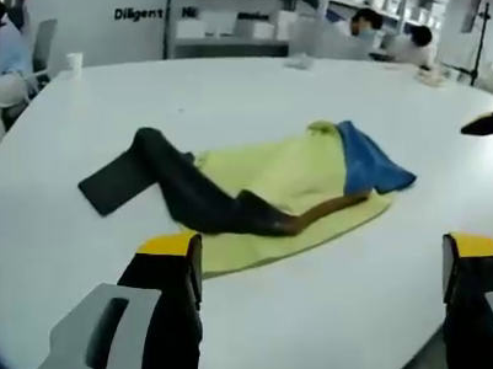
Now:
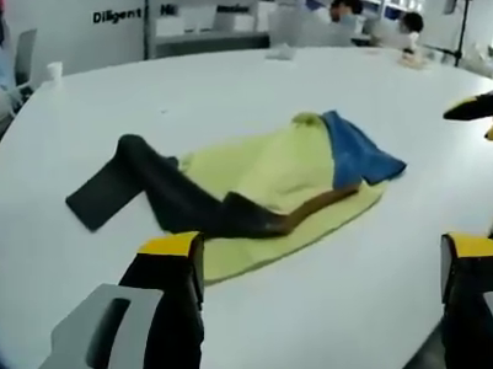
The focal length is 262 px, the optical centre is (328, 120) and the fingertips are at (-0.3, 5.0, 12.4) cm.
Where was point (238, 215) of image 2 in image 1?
[250, 212]
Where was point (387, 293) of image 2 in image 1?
[390, 297]
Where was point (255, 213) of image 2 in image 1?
[266, 212]
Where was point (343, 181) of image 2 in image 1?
[354, 188]
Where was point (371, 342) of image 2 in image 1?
[371, 343]
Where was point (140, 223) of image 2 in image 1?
[152, 212]
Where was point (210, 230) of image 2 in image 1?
[220, 225]
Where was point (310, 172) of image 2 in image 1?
[322, 179]
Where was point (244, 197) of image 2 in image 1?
[257, 196]
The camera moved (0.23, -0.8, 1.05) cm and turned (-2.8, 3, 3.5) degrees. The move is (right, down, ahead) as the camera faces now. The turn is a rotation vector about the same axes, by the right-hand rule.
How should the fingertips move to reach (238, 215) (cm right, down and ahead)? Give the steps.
In image 1: (250, 212)
Lens distortion: noticeable, but triangulation still works here
With the camera's turn undone = (250, 212) rotated by (2.8, -3, -3.5) degrees = (242, 204)
Parallax in y = 204 − 215 = -11 px
Pixels from centre = 204 − 120 = 84 px
Depth = (focal length × move down − pixels from centre × move ahead) / parallax = (262 × (-0.8) − 84 × 1.05) / (-11) = (-209.6 − 88.2) / (-11) = -297.8 / (-11) = 27.1 cm
Right of the camera ≈ -10.2 cm
Down from the camera ≈ 10.8 cm
From the fingertips = (right, down, depth) − fingertips = (-10.2, 10.8, 27.1) − (-0.3, 5.0, 12.4) = (-9.9, 5.8, 14.7) cm
Between the fingers? no
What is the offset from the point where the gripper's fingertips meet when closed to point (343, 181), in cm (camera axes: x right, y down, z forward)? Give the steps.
In image 1: (354, 188)
Lens distortion: small
With the camera's turn undone = (354, 188) rotated by (2.8, -3, -3.5) degrees = (344, 173)
Parallax in y = 173 − 181 = -8 px, too small to triangulate
Depth by eye ≈ 36.6 cm
Right of the camera ≈ 2.2 cm
Down from the camera ≈ 8.7 cm
From the fingertips = (right, down, depth) − fingertips = (2.2, 8.7, 36.6) − (-0.3, 5.0, 12.4) = (2.5, 3.7, 24.2) cm
Between the fingers? no
